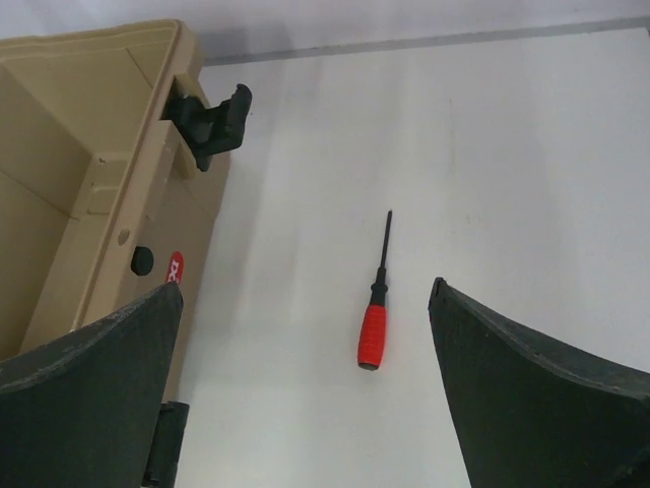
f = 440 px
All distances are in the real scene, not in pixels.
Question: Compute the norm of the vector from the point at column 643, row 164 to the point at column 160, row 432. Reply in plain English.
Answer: That's roughly 19.4in.

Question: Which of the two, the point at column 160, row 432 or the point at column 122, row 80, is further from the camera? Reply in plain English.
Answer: My answer is the point at column 122, row 80.

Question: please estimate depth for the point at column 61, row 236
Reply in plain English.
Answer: I'd estimate 19.9in.

